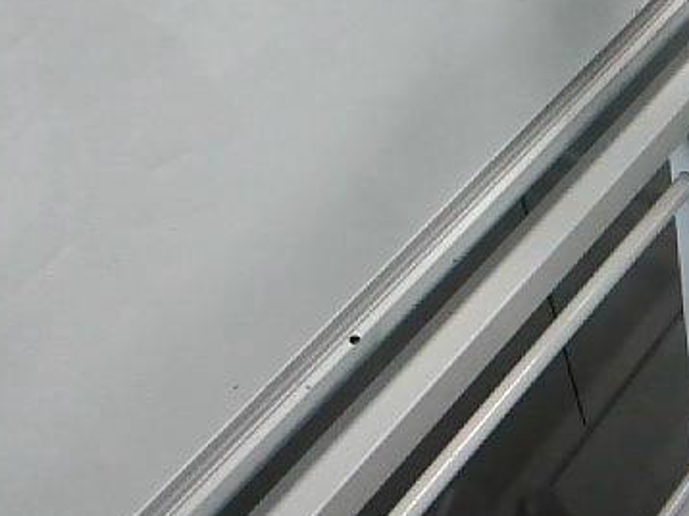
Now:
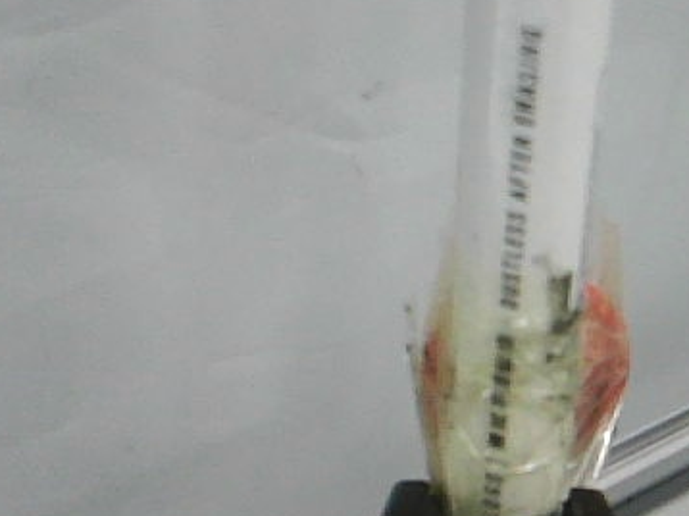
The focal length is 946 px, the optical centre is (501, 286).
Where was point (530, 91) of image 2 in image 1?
out of view
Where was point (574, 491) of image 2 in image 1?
on the gripper
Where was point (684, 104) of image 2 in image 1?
out of view
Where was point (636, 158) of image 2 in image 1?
out of view
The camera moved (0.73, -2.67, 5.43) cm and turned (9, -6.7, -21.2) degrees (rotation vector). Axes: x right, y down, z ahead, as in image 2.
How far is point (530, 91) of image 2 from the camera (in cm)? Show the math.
Same point in image 1: out of view, so can't triangulate
Depth by eye ≈ 8.1 cm
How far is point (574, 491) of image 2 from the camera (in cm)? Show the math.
Same point in image 1: it moves with the camera, so can't triangulate
Depth by eye ≈ 11.1 cm
